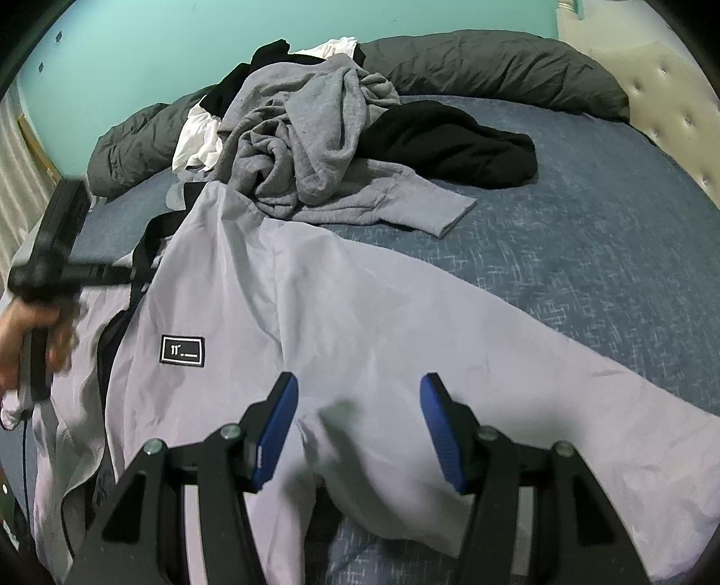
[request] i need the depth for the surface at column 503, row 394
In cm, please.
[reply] 15.0 cm.
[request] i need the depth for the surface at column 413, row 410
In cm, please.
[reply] 15.6 cm.
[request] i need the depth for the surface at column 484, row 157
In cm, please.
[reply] 26.6 cm.
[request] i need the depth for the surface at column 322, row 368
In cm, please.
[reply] 17.8 cm.
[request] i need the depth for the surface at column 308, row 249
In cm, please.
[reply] 22.8 cm.
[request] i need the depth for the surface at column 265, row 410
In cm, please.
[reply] 9.3 cm.
